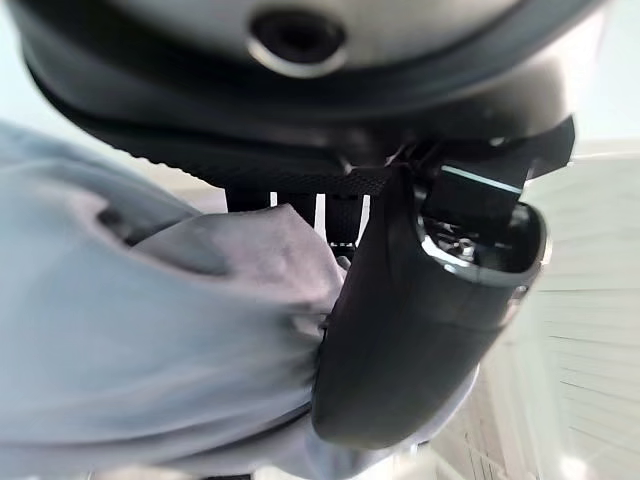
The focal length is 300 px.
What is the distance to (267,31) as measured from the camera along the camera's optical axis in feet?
0.131

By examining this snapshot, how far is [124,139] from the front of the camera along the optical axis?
56mm

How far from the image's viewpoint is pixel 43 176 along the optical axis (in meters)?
0.110

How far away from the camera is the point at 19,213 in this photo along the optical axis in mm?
101

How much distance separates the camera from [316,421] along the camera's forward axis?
0.327ft

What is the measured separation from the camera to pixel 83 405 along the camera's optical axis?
0.101 metres

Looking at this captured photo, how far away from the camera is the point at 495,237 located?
0.213 ft

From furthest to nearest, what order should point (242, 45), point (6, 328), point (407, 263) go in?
point (6, 328)
point (407, 263)
point (242, 45)

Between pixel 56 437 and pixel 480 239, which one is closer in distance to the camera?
pixel 480 239

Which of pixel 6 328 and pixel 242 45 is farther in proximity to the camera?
pixel 6 328

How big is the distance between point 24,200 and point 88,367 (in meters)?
0.062

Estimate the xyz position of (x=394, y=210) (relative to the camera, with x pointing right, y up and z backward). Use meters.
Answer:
(0.013, 0.009, -0.064)

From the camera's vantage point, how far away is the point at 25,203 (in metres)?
0.103

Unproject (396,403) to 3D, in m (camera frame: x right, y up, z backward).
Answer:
(0.018, -0.043, -0.086)

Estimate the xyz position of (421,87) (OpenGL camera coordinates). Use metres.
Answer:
(0.013, 0.025, -0.046)

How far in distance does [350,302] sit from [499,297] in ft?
0.117

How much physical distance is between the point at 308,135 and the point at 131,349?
93 mm

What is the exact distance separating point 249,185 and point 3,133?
4.83 inches

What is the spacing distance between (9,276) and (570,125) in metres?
0.159

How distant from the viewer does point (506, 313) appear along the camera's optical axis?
64 mm

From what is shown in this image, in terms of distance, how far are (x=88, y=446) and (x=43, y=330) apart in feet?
0.152

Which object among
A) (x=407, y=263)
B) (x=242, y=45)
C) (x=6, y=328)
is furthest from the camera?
(x=6, y=328)
